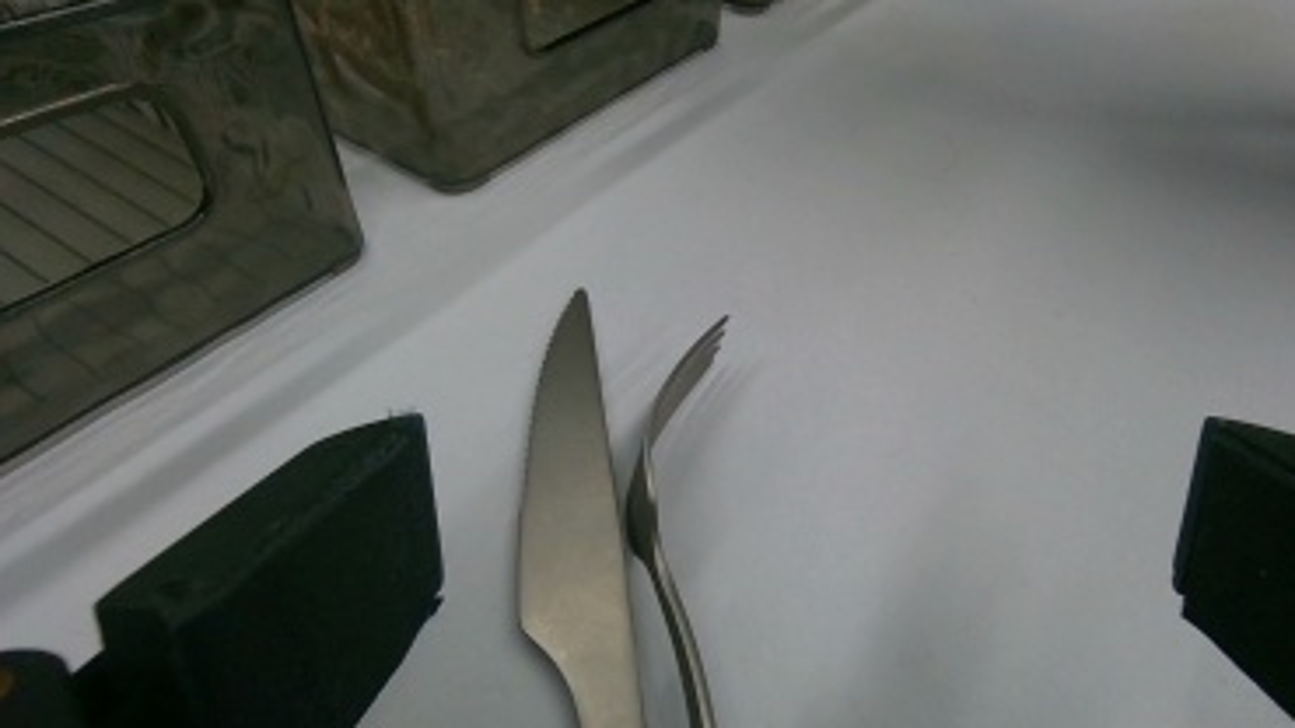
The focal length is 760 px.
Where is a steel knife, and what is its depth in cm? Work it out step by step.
Position in the image: (572, 512)
Opposite edges: (521, 562), (625, 550)
Apparent size = sqrt((625 - 521)^2 + (562 - 550)^2) = 105 px
Real size ≈ 2.1 cm
Distance from the camera = focal length * real size / apparent size = 760 * 2.1 / 105 = 15.2 cm
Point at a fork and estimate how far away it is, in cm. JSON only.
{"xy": [645, 516], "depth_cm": 15.9}
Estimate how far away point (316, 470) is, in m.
0.07
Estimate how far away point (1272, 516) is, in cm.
7.4
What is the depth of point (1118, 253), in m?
0.24
